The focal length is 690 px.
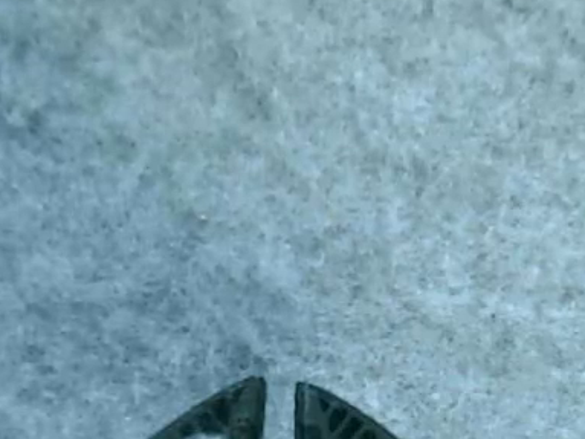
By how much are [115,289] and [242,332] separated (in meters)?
0.03

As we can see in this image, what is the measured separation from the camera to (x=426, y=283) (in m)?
0.14

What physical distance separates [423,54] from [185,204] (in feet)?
0.19

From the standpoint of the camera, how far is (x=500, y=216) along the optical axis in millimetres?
140

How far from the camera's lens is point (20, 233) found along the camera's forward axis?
13.5 centimetres

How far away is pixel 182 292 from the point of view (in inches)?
5.29

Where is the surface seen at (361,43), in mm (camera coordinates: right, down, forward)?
(14, -36, 146)

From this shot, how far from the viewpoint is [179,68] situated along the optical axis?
5.63 inches

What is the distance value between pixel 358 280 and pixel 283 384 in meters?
0.03

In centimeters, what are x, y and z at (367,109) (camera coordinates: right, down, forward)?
(1.5, -2.3, 14.3)

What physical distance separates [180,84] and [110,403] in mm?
64

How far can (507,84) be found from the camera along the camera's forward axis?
14.6cm

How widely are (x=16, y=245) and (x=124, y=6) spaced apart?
52 mm

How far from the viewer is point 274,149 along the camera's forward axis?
0.14m

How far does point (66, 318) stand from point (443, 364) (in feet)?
0.24

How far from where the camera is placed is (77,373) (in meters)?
0.13

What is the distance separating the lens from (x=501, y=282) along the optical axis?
0.14 m

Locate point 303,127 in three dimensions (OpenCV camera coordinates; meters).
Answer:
(0.002, -0.019, 0.141)
